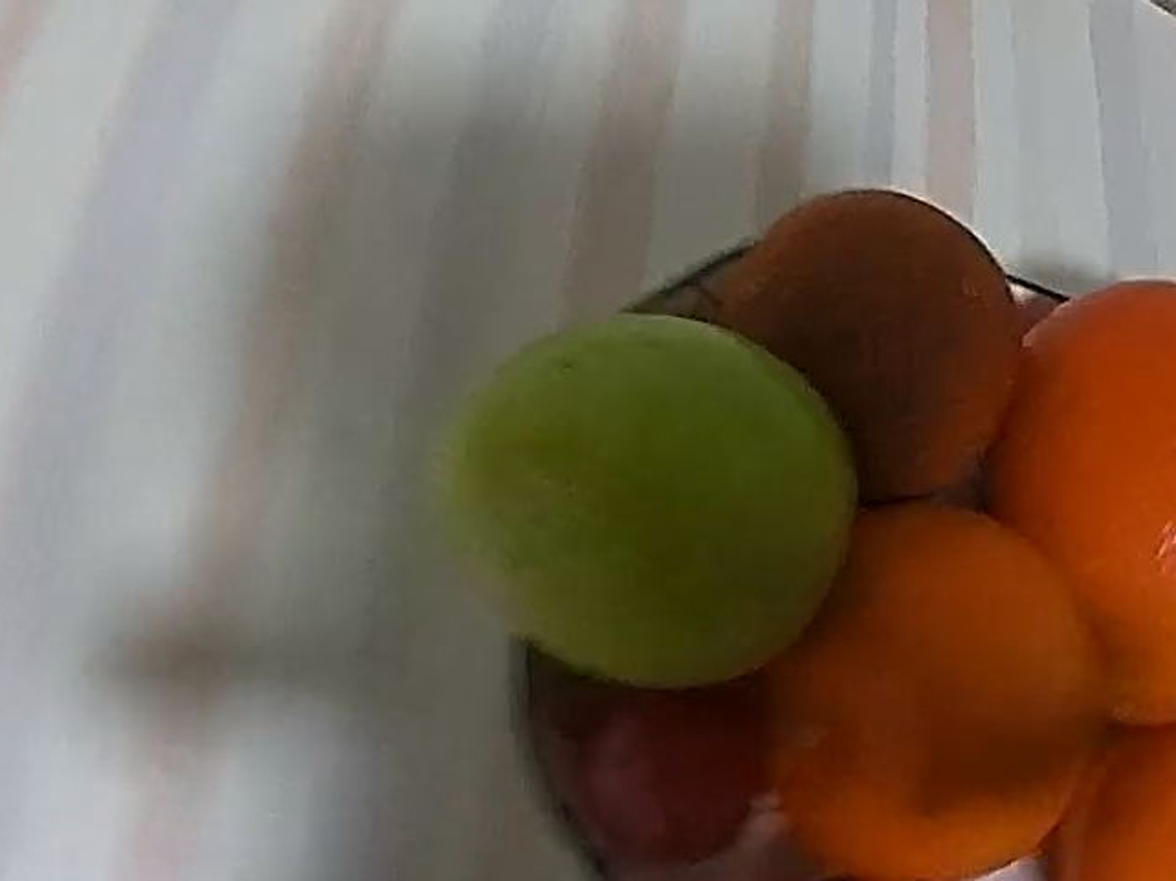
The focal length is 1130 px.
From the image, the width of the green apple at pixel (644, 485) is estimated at 0.058 metres.
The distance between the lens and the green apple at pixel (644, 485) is 0.146 metres.
